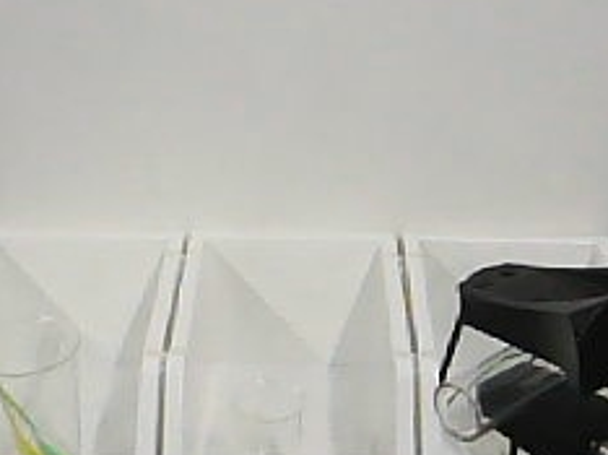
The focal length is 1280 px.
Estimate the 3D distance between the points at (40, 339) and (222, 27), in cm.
27.5
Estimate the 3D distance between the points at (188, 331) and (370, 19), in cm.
25.2
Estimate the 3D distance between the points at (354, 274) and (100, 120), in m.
0.219
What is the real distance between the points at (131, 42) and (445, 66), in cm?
22.2
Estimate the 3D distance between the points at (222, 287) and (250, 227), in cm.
5.0
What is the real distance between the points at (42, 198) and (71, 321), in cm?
9.6
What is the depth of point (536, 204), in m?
0.939
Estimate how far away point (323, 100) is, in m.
0.914
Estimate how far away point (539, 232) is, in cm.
94.4
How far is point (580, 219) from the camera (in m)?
0.945
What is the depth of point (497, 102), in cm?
91.0
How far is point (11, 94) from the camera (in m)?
0.910
